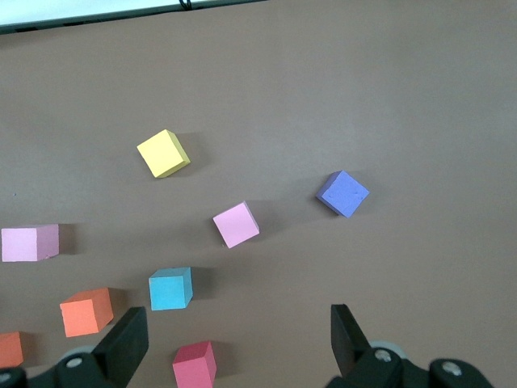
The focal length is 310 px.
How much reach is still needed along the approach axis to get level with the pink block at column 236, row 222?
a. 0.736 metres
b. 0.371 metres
b
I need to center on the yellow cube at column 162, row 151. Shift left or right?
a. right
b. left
b
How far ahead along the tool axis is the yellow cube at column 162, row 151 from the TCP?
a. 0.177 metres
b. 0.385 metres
b
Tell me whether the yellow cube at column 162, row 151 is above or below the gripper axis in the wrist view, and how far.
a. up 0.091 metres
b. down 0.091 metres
a
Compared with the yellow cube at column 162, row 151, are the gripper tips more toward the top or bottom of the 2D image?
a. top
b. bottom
b
